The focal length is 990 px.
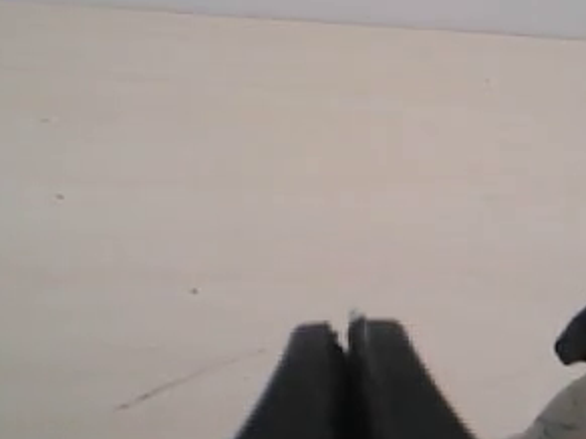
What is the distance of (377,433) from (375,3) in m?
0.62

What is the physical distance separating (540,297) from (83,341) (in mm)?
204

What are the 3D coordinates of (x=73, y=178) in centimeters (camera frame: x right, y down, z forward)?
(-11.0, -2.1, 50.4)

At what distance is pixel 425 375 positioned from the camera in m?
0.10

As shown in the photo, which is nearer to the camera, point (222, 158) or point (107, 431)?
point (107, 431)

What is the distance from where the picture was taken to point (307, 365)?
105 mm

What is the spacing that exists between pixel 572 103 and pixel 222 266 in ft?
0.93

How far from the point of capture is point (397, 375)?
3.98 inches

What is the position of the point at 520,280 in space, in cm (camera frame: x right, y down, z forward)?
(10.7, 2.9, 46.7)

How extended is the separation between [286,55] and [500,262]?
23.1cm

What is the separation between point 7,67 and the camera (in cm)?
59.1

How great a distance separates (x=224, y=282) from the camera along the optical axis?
0.45 meters

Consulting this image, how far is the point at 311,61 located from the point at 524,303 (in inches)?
9.84

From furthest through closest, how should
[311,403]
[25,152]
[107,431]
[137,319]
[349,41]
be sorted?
[349,41], [25,152], [137,319], [107,431], [311,403]

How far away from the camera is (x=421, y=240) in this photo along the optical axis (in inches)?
19.12

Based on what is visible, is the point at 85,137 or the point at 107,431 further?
the point at 85,137

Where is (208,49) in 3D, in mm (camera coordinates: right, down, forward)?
(-55, -110, 636)

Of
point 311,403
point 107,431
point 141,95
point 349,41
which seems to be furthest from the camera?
point 349,41

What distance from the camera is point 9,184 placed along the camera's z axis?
494 millimetres

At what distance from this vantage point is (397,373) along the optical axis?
102 millimetres

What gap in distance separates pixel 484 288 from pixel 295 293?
8.9cm

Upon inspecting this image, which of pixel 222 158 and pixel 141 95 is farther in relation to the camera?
pixel 141 95

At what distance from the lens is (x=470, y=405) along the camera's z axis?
398 mm
